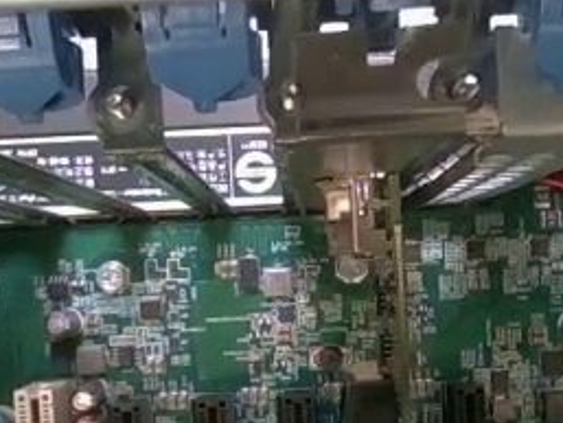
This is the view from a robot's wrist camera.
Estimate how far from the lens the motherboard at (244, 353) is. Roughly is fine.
It's about 21 cm away.

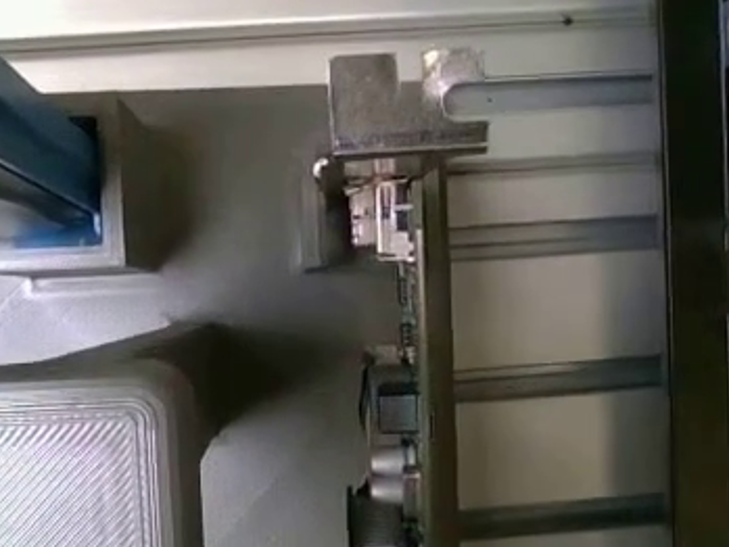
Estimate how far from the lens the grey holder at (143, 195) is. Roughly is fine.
It's about 20 cm away.

